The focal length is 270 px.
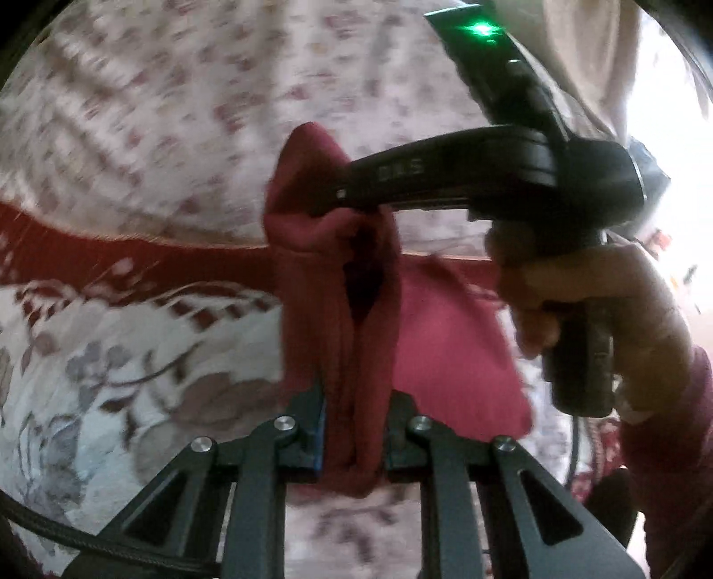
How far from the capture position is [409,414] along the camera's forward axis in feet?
0.289

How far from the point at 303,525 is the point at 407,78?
0.568 metres

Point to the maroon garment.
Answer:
(338,311)

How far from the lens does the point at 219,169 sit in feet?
0.984

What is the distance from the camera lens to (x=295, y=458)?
0.224ft

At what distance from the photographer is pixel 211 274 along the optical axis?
0.972 feet

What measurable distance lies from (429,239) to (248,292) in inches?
12.24

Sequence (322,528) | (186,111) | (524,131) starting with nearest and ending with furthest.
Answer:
(524,131), (322,528), (186,111)

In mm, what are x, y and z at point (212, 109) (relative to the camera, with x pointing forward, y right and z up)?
(268, -190, 256)

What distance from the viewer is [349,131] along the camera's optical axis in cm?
34.2

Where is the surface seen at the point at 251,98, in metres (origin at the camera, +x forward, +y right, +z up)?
(0.277, -0.137, 0.270)

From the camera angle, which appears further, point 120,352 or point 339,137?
point 339,137

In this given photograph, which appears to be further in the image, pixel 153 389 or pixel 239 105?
pixel 239 105

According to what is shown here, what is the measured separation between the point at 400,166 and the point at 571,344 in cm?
10.8

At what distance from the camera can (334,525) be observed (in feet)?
0.493

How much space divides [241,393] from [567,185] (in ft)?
0.792

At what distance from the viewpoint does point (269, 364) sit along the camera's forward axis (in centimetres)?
23.1

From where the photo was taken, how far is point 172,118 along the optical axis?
0.253 meters
